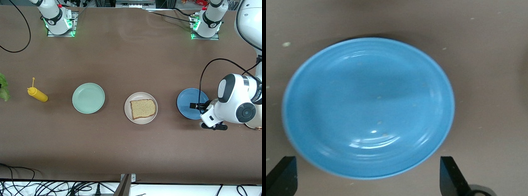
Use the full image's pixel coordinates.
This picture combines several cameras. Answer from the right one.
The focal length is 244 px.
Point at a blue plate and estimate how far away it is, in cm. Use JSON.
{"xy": [368, 108], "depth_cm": 30.5}
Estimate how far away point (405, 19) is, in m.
0.268
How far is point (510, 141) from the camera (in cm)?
35.8
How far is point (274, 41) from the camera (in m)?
0.266
